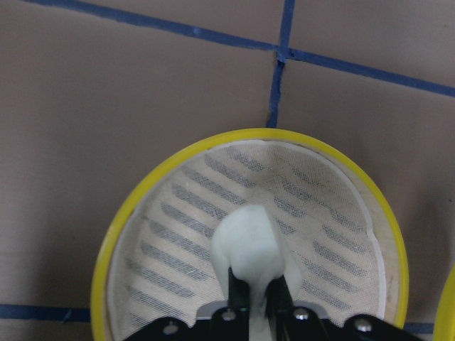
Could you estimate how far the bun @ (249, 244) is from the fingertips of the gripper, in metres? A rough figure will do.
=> 0.03 m
